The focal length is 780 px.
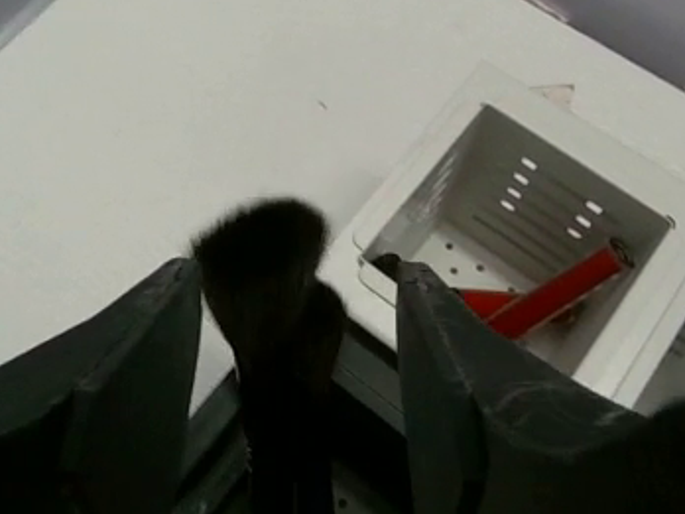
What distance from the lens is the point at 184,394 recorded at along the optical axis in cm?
13.6

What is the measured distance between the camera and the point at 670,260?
9.94 inches

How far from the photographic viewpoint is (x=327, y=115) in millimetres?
421

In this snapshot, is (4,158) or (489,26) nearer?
(4,158)

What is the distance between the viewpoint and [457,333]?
0.343 feet

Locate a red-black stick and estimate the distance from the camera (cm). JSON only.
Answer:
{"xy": [556, 294], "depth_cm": 29.1}

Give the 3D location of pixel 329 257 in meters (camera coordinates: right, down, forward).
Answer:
(-0.004, 0.000, 0.251)

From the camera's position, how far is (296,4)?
446 mm

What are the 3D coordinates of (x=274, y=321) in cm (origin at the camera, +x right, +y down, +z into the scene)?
(-1.6, 1.5, 18.8)

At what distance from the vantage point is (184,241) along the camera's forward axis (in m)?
0.393

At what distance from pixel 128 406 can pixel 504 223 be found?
253mm

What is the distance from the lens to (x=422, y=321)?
11.2 centimetres

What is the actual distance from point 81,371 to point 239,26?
381 millimetres

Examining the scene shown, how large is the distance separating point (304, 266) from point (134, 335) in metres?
0.093

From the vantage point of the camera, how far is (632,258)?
0.282m

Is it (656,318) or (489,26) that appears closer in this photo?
(656,318)

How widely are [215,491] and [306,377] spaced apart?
9.8cm

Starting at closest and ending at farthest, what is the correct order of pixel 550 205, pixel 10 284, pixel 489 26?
pixel 550 205 → pixel 10 284 → pixel 489 26
